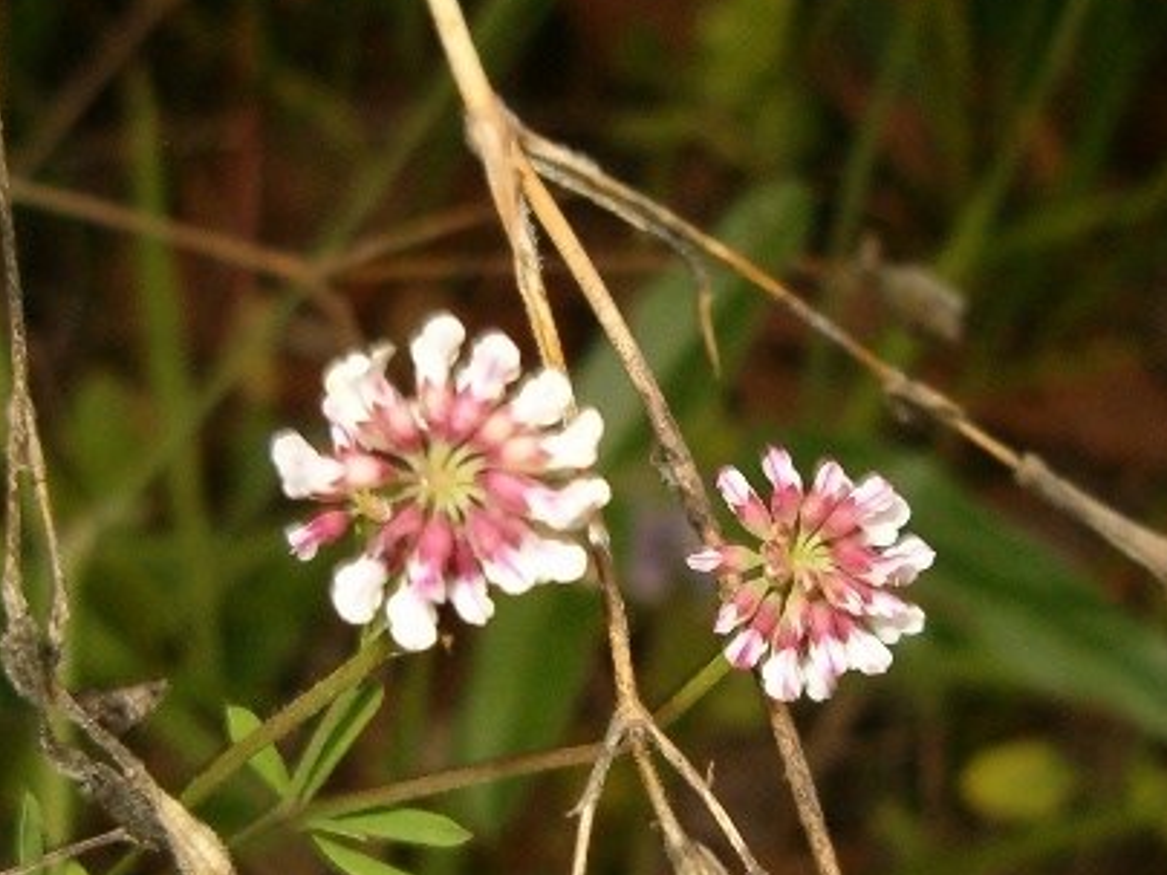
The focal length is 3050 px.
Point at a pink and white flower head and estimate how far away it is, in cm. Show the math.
Location: (446, 480)
Edges: (290, 547), (599, 414)
Size in pixels = sqrt((599 - 290)^2 + (547 - 414)^2) = 336 px
Physical size: about 1.5 cm
Distance = focal length * physical size / size in pixels = 3050 * 1.5 / 336 = 13.6 cm
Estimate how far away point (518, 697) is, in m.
0.203
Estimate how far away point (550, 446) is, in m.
0.139
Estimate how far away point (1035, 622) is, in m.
0.210
